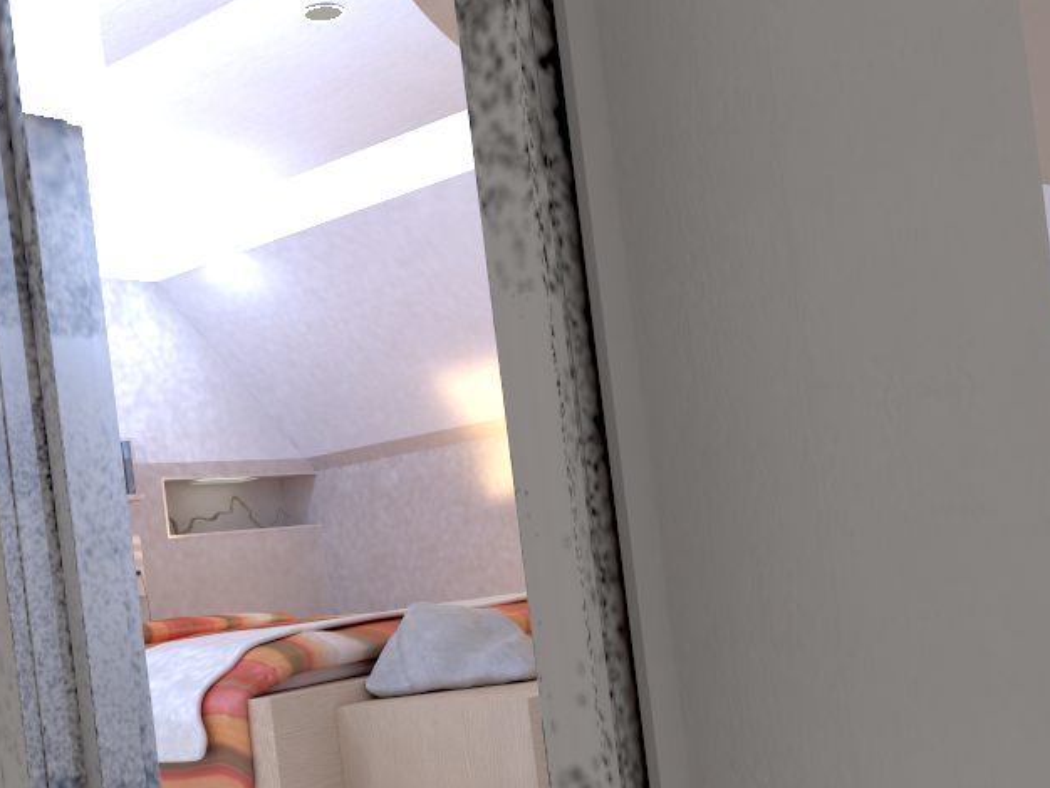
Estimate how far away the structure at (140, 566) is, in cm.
704.4
